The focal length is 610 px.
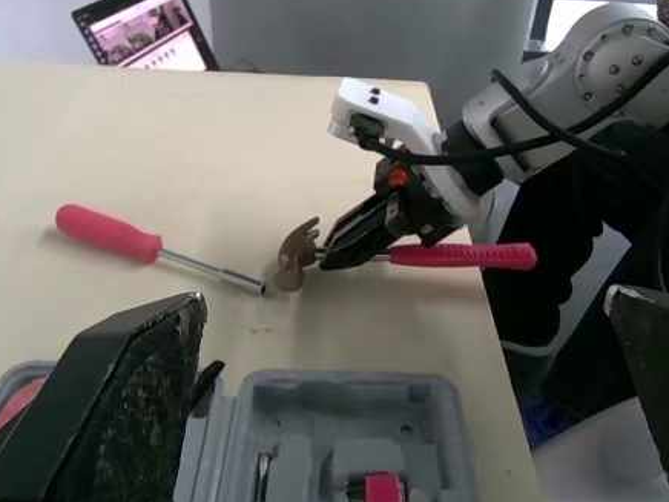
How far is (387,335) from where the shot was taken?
382 millimetres

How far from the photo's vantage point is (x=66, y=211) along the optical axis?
45.1 centimetres

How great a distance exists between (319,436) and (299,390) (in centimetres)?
2.9

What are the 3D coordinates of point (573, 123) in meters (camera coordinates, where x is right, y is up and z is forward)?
(0.130, 0.069, 0.322)

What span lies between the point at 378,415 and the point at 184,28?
943 mm

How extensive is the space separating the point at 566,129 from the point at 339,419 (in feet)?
0.648

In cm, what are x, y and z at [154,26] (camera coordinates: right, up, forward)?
(-30.1, 37.4, 101.3)

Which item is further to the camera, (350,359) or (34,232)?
(34,232)

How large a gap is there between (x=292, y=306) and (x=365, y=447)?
12.8 centimetres

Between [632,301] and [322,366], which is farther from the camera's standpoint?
[322,366]

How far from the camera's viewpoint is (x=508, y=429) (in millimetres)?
323

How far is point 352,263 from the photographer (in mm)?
407

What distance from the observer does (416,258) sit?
416 millimetres

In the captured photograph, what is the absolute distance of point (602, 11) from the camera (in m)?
0.302

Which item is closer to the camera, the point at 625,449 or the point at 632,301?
the point at 632,301

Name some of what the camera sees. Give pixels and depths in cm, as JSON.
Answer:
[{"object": "laptop", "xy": [145, 22], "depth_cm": 99.4}]

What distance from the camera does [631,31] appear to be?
11.59 inches

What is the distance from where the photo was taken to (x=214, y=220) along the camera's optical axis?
47.7 cm
